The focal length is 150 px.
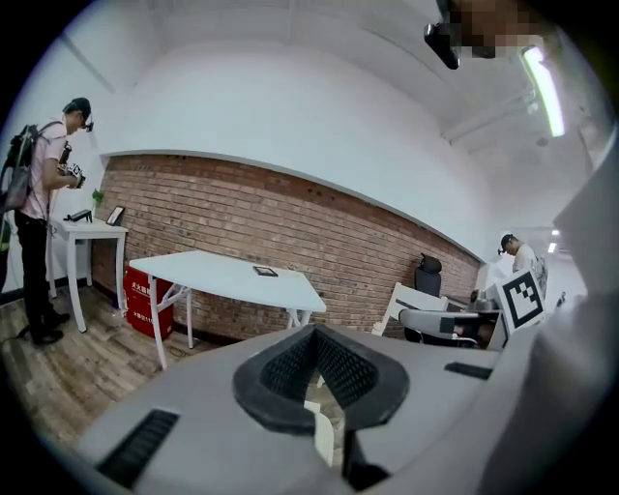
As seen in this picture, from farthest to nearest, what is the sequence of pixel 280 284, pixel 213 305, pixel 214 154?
pixel 213 305
pixel 214 154
pixel 280 284

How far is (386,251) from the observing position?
122.9cm

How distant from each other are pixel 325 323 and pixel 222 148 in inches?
60.71

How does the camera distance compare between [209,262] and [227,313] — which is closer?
[209,262]

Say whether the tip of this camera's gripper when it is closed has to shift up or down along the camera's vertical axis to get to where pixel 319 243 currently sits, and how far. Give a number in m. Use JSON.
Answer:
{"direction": "up", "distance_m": 0.102}

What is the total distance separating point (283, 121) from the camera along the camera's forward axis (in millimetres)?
840

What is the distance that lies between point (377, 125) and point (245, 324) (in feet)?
6.638

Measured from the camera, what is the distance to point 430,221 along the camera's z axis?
118.3 centimetres

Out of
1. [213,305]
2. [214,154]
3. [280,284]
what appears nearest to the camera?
[280,284]

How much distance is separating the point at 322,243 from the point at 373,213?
1.741 ft

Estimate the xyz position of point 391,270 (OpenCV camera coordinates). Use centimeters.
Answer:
(74.3, 19.3, 125.3)

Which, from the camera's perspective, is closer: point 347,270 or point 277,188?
point 277,188

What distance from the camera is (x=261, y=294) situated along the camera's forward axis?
1.640 feet

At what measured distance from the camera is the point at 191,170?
0.856 m

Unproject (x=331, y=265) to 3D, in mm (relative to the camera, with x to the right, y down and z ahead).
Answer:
(155, 125, 1127)

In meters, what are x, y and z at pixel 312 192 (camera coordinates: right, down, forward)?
(0.011, -0.432, 1.064)

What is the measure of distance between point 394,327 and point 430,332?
157.5cm

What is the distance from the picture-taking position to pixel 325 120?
2.949ft

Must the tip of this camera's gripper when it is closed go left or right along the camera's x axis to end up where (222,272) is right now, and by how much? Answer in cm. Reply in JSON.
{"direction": "left", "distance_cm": 42.5}

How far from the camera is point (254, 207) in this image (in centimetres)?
98.6

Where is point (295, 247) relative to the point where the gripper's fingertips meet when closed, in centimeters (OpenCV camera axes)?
(-12.5, -6.5, 95.3)

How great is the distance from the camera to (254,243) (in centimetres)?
100.2

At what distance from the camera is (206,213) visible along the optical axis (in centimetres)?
91.4

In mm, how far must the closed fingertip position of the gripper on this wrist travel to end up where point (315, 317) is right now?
1137

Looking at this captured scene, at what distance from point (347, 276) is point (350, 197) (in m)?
0.651

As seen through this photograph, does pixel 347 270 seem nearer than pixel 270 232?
No

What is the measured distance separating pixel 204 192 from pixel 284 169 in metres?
0.623
